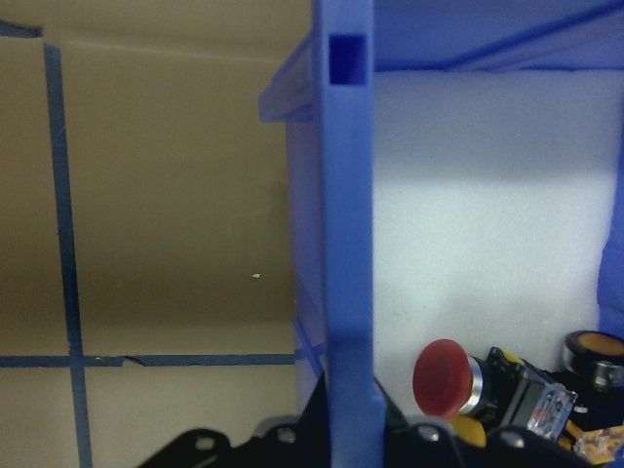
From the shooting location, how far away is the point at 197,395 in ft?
1.201

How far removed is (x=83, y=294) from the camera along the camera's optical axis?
336 mm

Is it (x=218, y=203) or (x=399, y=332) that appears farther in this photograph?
(x=218, y=203)

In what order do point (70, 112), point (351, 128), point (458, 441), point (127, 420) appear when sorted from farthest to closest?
point (127, 420)
point (70, 112)
point (458, 441)
point (351, 128)

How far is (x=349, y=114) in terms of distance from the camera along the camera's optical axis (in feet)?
0.282

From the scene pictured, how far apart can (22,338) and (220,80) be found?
0.244 meters

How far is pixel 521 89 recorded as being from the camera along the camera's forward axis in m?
0.240

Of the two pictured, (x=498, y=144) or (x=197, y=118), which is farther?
(x=197, y=118)

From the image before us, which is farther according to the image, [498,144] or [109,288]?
[109,288]

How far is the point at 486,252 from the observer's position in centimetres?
26.0

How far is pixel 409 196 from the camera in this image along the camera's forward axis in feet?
0.800

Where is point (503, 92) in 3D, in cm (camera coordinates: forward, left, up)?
(23.8, -9.9, 7.5)

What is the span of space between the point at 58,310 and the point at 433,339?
10.67 inches

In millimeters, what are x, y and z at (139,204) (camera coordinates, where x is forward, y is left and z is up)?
(320, 125, 21)

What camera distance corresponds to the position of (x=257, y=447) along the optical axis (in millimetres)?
109

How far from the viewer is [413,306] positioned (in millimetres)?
260

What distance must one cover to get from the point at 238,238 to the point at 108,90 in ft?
0.434

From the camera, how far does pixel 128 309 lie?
34.0 centimetres

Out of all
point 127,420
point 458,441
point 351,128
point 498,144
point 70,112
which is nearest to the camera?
point 351,128

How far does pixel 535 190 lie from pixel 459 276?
0.212ft

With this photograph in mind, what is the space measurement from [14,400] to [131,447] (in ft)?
0.318

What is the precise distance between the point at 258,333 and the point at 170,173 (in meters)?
0.141

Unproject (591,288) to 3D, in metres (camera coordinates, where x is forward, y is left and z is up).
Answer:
(0.277, -0.170, -0.034)
